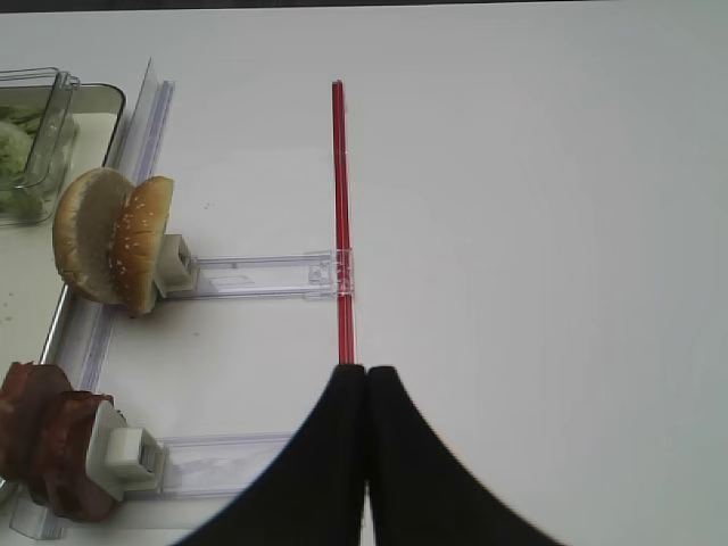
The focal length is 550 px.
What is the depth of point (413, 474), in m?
0.08
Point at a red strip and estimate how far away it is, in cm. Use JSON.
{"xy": [347, 302], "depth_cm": 39.6}
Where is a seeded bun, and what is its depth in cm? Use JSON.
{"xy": [142, 216], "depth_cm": 33.1}
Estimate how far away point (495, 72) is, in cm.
55.6
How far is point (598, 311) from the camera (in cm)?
39.5
